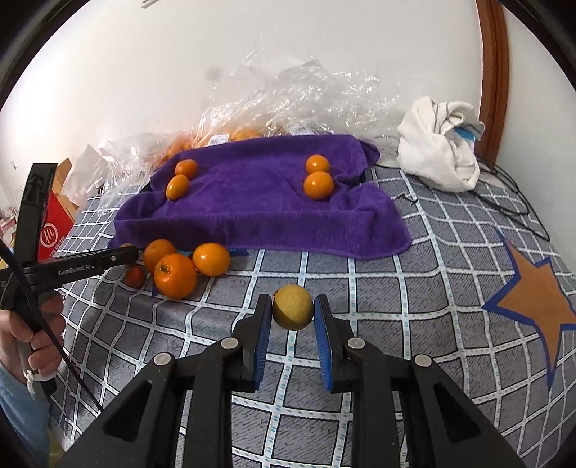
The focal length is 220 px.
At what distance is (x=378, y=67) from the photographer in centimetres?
33.8

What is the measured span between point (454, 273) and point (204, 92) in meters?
0.592

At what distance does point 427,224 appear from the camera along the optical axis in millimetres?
198

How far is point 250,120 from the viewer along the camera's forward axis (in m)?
0.415

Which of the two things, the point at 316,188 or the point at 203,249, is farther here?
the point at 316,188

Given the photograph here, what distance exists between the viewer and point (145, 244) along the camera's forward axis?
0.233 m

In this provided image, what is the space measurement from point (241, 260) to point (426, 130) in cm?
28.9

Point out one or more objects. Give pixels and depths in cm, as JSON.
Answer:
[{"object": "crumpled plastic bags", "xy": [288, 97], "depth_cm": 38.5}, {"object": "checked bedspread", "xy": [413, 287], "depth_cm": 16.1}]

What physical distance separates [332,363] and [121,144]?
0.585 m

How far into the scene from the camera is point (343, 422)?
100 millimetres

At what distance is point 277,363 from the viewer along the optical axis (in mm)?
138

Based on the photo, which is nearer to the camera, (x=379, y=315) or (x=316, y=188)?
(x=379, y=315)

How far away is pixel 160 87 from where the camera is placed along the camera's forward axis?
0.396m

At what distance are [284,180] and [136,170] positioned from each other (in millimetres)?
344

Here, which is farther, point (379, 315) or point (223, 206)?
point (223, 206)

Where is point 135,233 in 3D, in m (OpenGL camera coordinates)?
(-0.198, 0.015, -0.228)

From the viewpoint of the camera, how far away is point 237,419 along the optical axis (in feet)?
0.353

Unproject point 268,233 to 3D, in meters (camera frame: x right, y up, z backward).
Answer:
(-0.023, 0.010, -0.205)
